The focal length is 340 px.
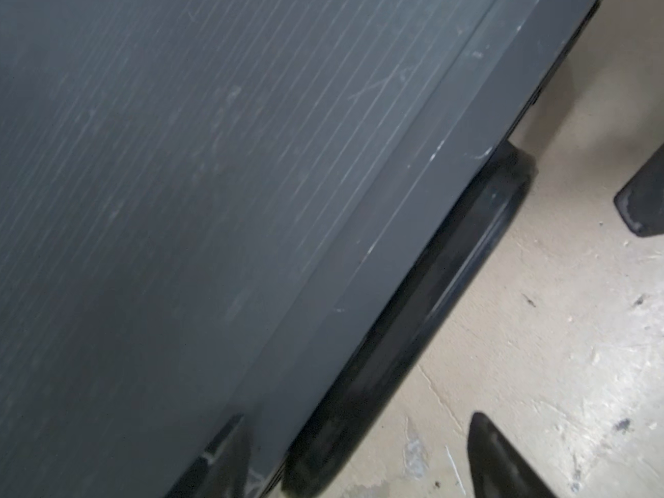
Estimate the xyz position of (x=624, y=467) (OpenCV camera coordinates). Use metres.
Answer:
(0.137, 0.096, 0.153)

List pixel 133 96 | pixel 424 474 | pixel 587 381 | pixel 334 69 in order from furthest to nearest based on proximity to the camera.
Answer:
pixel 424 474 > pixel 587 381 > pixel 133 96 > pixel 334 69

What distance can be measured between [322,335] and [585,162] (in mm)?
158

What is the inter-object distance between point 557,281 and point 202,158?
0.17 meters

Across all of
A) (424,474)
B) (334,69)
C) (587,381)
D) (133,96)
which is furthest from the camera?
(424,474)

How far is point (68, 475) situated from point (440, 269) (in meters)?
0.13

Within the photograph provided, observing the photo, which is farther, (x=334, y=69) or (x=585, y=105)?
(x=585, y=105)

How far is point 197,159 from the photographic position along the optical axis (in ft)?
0.37

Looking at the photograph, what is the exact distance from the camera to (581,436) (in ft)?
0.52

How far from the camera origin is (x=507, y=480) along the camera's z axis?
72mm

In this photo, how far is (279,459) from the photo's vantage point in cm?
10.8

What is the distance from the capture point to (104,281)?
120 millimetres

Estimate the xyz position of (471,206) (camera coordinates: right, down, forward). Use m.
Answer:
(0.042, -0.012, 0.098)

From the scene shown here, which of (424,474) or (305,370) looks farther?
(424,474)

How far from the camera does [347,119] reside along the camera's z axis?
98 millimetres

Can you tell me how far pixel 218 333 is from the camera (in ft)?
0.35

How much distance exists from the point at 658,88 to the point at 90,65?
0.812 feet

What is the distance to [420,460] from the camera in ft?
0.60

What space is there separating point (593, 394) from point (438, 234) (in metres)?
0.13

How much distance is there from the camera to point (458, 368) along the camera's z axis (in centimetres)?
17.7

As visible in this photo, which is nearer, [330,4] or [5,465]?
[330,4]

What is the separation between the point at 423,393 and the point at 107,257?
0.15 meters

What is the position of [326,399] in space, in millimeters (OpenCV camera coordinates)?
(-1, 44, 108)
